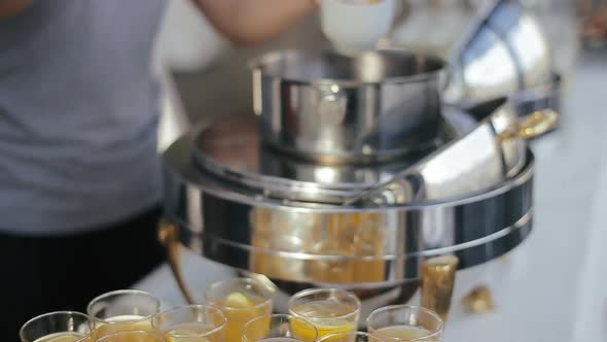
1. Estimate depth: the stainless steel chafing dish at column 334, row 230. In metres, please.
Around 1.36 m
2. How much length does the stainless steel chafing dish at column 334, row 230 have, in metres?
Around 0.37 m
3. Measure longest side of the glass rim at column 190, row 307. In metres, please.
Around 0.07 m
